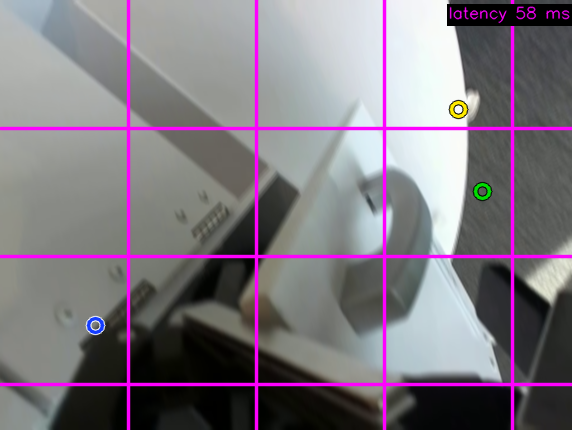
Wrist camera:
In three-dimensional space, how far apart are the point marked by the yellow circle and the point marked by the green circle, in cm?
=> 81.7 cm
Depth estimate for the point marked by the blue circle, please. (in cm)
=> 16.6 cm
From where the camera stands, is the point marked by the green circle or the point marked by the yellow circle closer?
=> the point marked by the yellow circle
